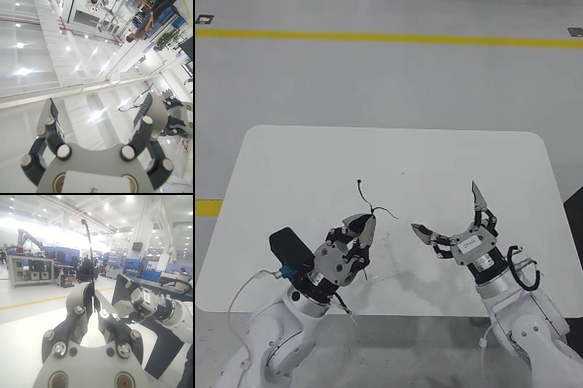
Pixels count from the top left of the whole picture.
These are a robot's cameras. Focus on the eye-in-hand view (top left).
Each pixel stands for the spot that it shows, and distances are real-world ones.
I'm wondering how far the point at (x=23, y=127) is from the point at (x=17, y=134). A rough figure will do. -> 0.4 m
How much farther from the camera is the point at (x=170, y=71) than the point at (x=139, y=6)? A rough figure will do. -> 6.4 m
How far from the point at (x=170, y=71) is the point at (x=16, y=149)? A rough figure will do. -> 14.2 m
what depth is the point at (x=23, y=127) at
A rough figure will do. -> 3.8 m
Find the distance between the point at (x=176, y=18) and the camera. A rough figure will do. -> 3.5 m
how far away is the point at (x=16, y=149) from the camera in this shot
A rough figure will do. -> 3.4 m
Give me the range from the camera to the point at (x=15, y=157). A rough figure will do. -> 3.3 m
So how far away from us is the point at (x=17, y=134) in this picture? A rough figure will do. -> 3.6 m
